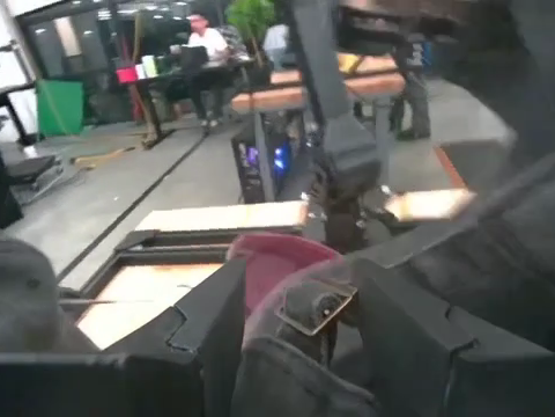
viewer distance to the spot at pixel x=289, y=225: 613 millimeters
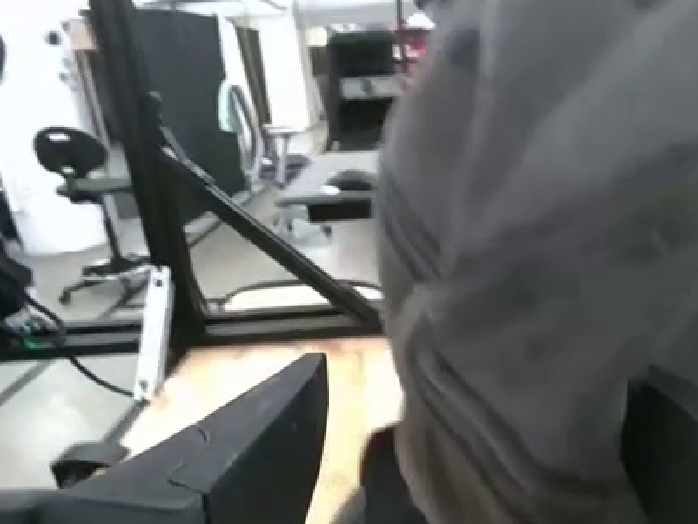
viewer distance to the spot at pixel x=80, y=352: 732 millimeters
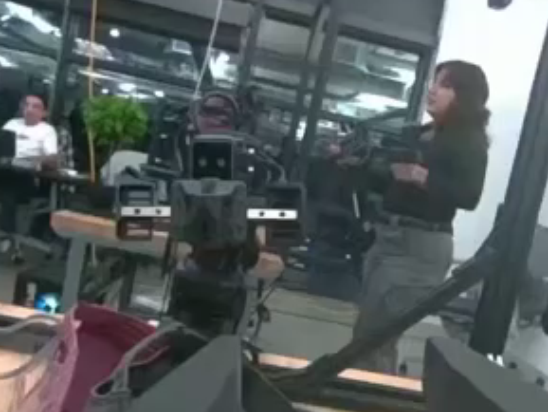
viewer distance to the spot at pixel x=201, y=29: 4703 millimeters
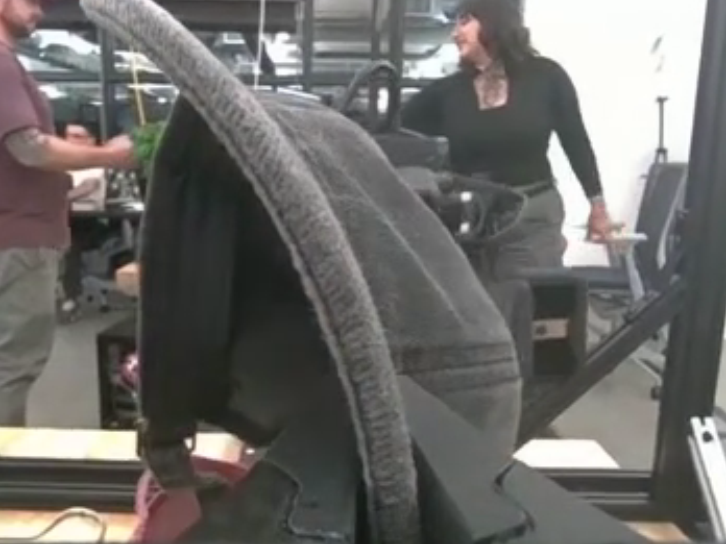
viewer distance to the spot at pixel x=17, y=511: 612 millimeters
